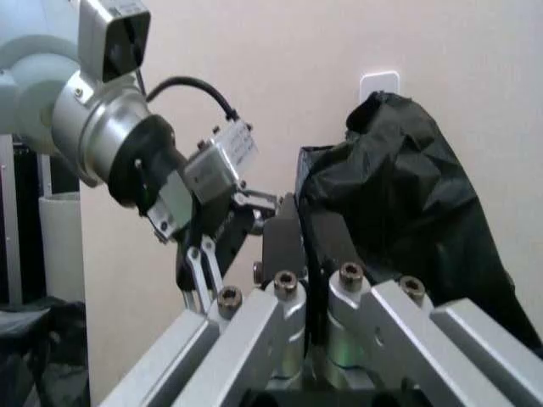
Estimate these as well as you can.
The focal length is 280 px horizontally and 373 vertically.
What's the distance to the point at (x=366, y=326) from the camera position in inches? Answer in JSON. Answer: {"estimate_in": 3.1}
Looking from the camera, how much further away is the point at (x=74, y=242) than the point at (x=408, y=87) in inches? Answer in JSON. Answer: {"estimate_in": 19.6}
Between the point at (x=289, y=352) and the point at (x=243, y=337), what's the distance in inches? Answer in JSON. Answer: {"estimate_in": 1.0}
Which is closer: the point at (x=289, y=352), the point at (x=456, y=76)? Answer in JSON. Answer: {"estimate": "point at (x=289, y=352)"}
Find out if the point at (x=466, y=320) is farther than 5in from the camera
Answer in JSON. Answer: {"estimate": false}
What's the range from the camera to the point at (x=243, y=337) in inches? Answer in JSON. Answer: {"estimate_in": 2.6}
